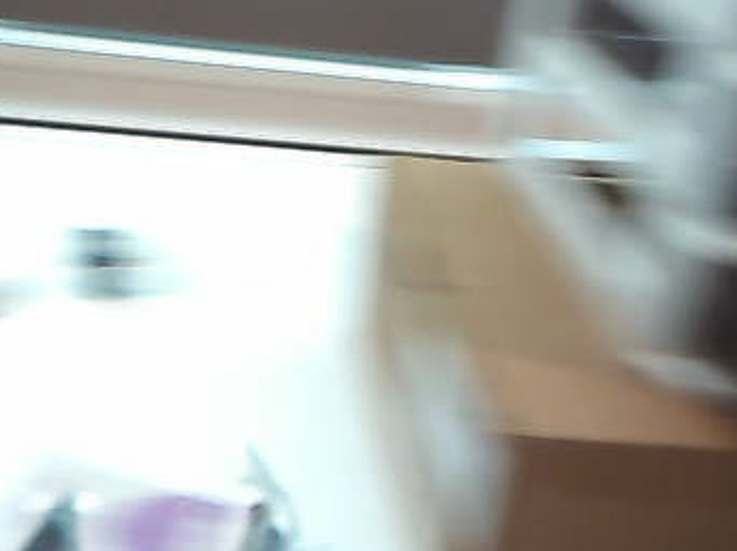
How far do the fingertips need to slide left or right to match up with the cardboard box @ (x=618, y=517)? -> Right 11.3 centimeters
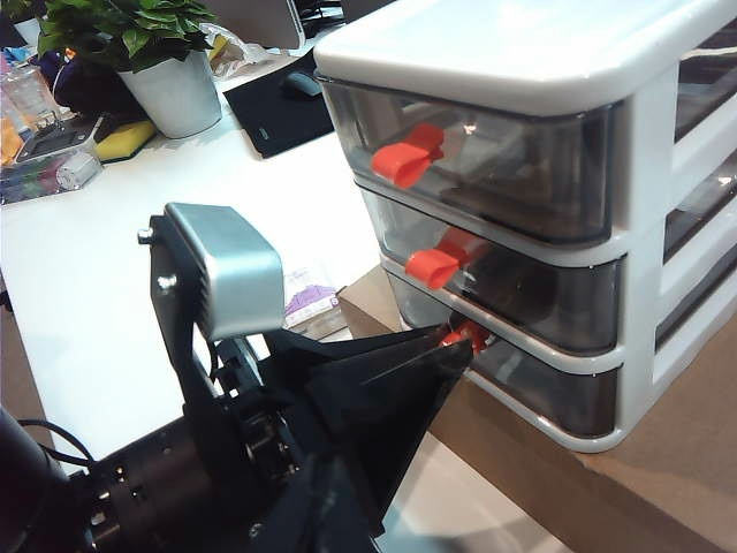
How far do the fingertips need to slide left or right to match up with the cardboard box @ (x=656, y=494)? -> Right 11.4 centimeters
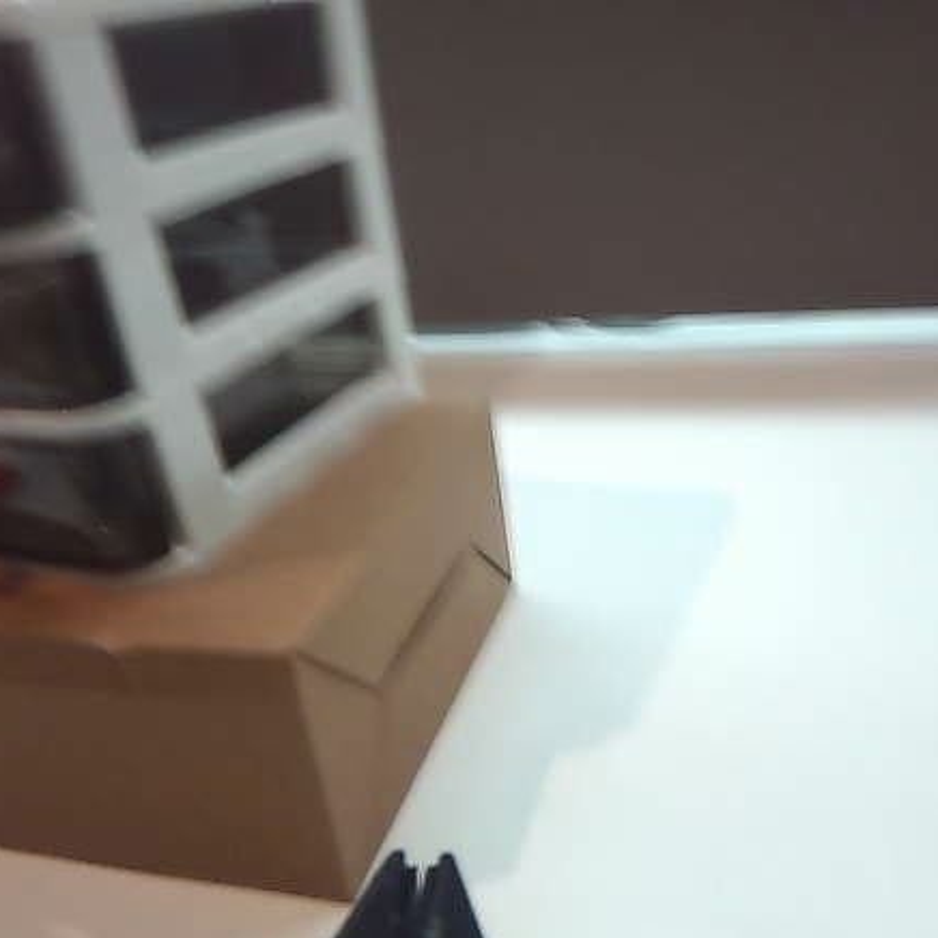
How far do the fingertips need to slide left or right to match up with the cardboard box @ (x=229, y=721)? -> Left 7.1 centimeters
